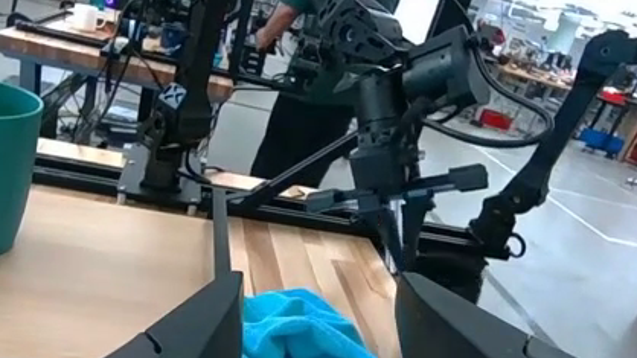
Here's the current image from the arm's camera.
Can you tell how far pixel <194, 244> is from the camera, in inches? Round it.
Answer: about 15 in
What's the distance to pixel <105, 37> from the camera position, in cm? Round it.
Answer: about 180 cm
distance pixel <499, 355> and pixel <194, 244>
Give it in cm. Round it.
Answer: about 34 cm
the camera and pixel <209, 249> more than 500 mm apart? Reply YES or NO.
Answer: NO
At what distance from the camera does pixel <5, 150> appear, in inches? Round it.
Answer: about 11 in
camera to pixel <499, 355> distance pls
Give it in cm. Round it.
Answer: about 7 cm
